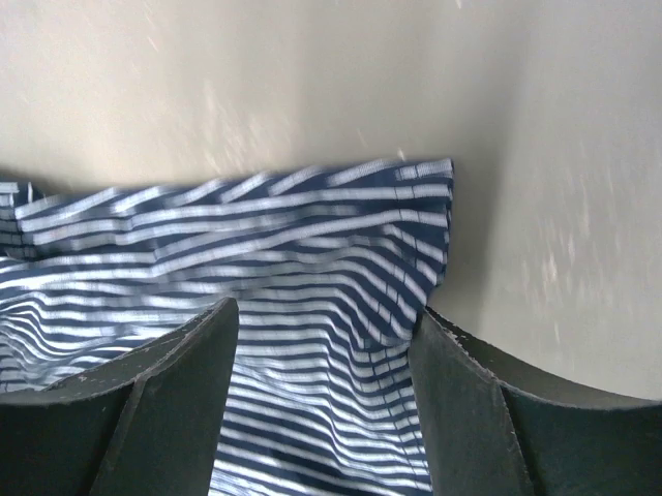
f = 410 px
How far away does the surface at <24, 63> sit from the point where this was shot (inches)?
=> 6.5 in
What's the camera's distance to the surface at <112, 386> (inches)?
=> 2.7 in
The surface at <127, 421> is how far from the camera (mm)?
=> 67 mm
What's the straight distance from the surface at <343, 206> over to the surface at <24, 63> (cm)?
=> 14.6 cm
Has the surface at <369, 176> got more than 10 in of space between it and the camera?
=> no
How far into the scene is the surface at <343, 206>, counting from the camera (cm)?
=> 13.9 cm
